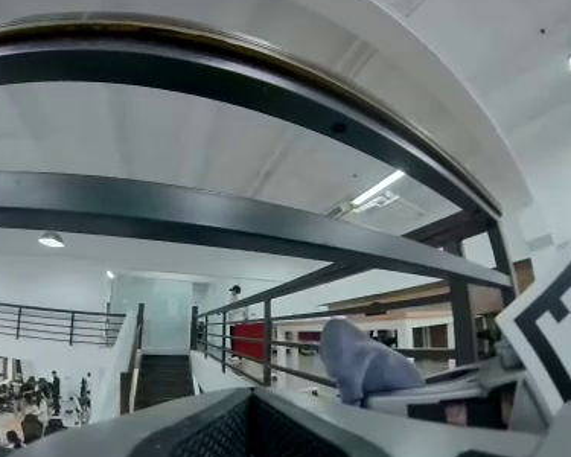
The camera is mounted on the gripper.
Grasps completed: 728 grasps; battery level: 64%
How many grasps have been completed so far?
728 grasps

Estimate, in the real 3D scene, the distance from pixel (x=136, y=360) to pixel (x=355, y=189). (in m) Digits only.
6.08

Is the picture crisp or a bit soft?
A bit soft

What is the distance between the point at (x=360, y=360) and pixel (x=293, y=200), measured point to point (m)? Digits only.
5.12

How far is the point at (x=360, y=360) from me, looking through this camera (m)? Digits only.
0.19

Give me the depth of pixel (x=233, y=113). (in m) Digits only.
3.33

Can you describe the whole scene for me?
This is a wide, distorted view of a bright indoor space with white walls and a high white ceiling, seen past dark metal bars. A staircase and railings stand in the background, and people can be seen on a lower floor at the left. A greyish-blue object sits in the foreground, near part of a black-and-white marker at the right edge.

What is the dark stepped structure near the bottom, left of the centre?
A staircase

